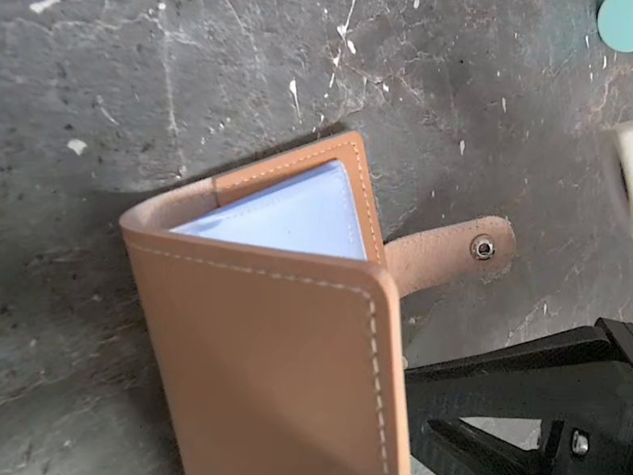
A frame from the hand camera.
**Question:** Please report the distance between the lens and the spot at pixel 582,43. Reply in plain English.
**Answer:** It's roughly 36.5 cm from the lens.

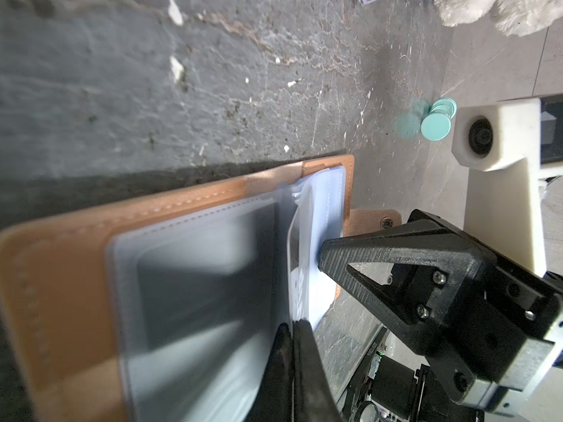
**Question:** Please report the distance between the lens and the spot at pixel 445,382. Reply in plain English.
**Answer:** It's roughly 12.9 cm from the lens.

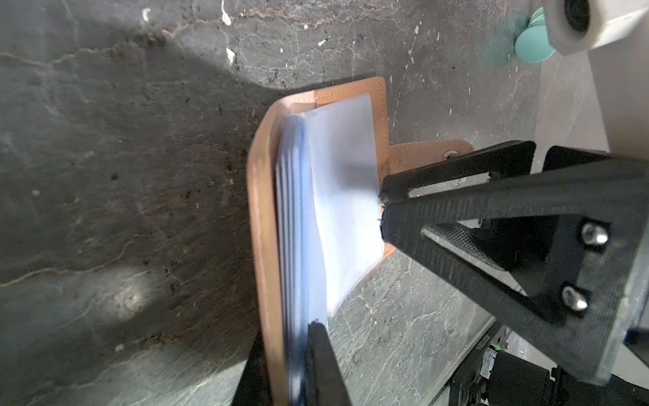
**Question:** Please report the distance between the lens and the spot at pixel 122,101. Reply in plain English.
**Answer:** It's roughly 8.3 cm from the lens.

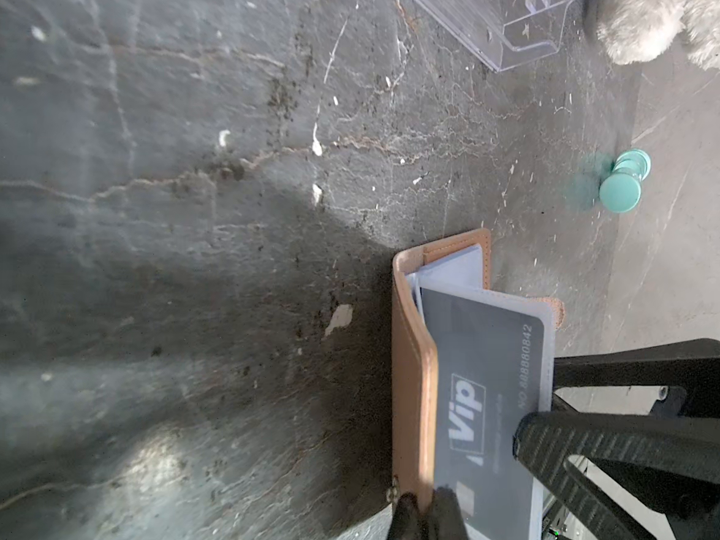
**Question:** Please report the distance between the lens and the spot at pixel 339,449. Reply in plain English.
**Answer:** It's roughly 14.6 cm from the lens.

